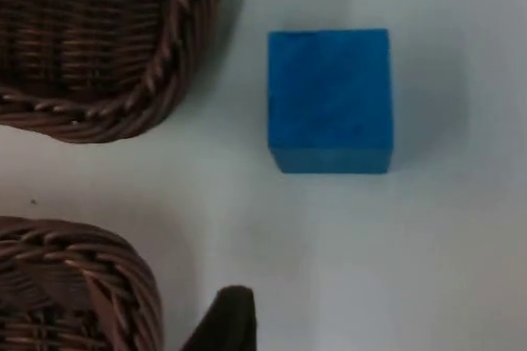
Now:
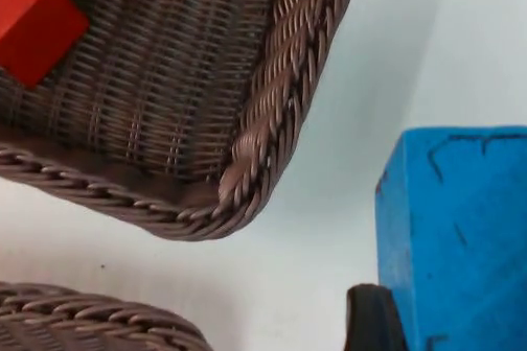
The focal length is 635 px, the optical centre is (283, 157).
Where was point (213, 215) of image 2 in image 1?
[127, 108]
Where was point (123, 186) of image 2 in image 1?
[19, 90]
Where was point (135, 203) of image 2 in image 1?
[36, 107]
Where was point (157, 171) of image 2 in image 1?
[78, 87]
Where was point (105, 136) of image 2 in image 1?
[15, 56]
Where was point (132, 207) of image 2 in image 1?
[32, 111]
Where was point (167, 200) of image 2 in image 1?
[75, 101]
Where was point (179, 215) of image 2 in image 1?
[87, 114]
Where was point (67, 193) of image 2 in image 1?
out of view
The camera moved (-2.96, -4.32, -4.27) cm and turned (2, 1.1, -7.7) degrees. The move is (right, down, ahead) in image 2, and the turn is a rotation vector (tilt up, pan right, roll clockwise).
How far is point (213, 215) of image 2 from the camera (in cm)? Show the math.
Same point in image 1: (127, 108)
Lens distortion: small
With the camera's turn undone = (127, 108) rotated by (-2, -1.1, 7.7) degrees = (121, 109)
Shift in y = 109 - 215 = -106 px
Pixels from centre = 109 - 157 = -48 px
Depth = (focal length * move down - pixels from centre * move ahead) / shift = (635 * (-4.32) - (-48) * (-4.27)) / (-106) = (-2743.2 - 204.96) / (-106) = -2948.16 / (-106) = 27.8 cm
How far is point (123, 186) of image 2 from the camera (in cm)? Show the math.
Same point in image 1: (19, 90)
Lens distortion: small
With the camera's turn undone = (19, 90) rotated by (-2, -1.1, 7.7) degrees = (16, 76)
Shift in y = 76 - 186 = -110 px
Pixels from centre = 76 - 157 = -81 px
Depth = (focal length * move down - pixels from centre * move ahead) / shift = (635 * (-4.32) - (-81) * (-4.27)) / (-110) = (-2743.2 - 345.87) / (-110) = -3089.07 / (-110) = 28.1 cm
